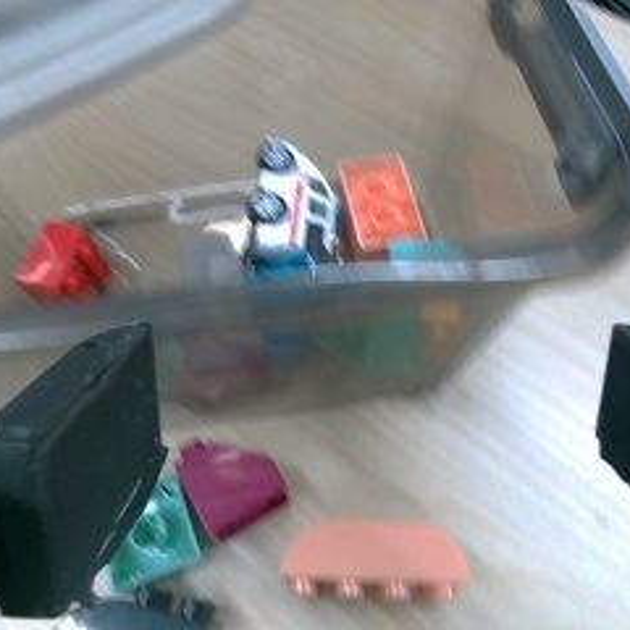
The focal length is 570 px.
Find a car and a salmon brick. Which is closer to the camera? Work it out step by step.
Car: at (290, 198), depth ≈ 24.7 cm
Salmon brick: at (376, 557), depth ≈ 19.2 cm
Comparison: 19.2 < 24.7
Answer: salmon brick
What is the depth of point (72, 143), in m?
0.319
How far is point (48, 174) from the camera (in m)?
0.308
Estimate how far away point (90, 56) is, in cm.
33.9
